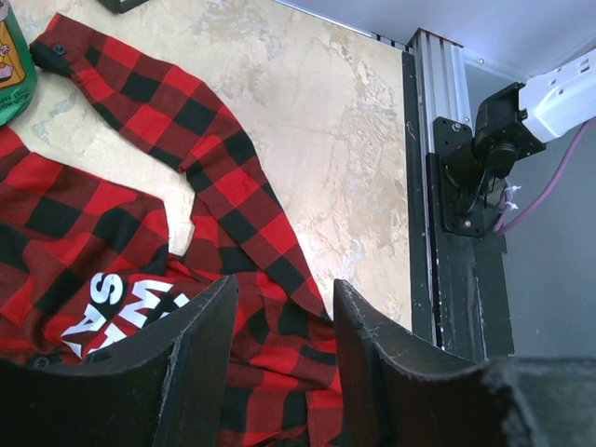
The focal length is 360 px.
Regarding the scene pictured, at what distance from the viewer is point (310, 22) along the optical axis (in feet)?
1.905

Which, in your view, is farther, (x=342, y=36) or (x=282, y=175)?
(x=342, y=36)

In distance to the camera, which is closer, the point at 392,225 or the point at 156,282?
the point at 156,282

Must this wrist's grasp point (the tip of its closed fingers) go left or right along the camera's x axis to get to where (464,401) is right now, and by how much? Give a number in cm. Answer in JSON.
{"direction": "right", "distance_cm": 2.6}

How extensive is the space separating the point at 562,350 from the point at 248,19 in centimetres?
65.7

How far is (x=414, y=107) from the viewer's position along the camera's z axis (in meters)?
0.601

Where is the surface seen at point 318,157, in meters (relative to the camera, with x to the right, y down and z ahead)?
(0.020, -0.093, 0.491)

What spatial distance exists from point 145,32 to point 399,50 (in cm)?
41.1

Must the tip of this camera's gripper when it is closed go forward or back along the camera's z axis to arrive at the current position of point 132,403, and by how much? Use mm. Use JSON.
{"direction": "back", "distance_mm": 93}

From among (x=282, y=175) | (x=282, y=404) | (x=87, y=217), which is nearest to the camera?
(x=282, y=404)

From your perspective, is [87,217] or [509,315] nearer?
[87,217]

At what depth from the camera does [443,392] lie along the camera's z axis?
0.043m

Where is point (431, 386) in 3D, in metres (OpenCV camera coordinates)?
(0.015, 0.019, 0.044)

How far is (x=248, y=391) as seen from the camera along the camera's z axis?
0.317 meters

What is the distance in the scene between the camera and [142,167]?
15.93 inches

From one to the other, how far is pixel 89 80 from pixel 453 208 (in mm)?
488

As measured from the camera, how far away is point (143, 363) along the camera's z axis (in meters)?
0.064

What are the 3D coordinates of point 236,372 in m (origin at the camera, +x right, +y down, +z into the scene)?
(-0.056, 0.120, 0.298)

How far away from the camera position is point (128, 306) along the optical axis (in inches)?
11.48

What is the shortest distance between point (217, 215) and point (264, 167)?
9.2 cm

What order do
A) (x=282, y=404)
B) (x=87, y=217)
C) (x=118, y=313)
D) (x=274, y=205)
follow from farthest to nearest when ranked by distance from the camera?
(x=274, y=205) → (x=87, y=217) → (x=282, y=404) → (x=118, y=313)

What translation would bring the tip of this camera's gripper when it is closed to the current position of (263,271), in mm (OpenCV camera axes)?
(-35, 24, 239)

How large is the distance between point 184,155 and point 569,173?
66.2 cm

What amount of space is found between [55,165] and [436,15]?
2.088 feet

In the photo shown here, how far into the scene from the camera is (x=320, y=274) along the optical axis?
0.431 metres

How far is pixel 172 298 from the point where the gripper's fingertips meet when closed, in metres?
0.179

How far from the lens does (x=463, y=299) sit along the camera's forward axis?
481 mm
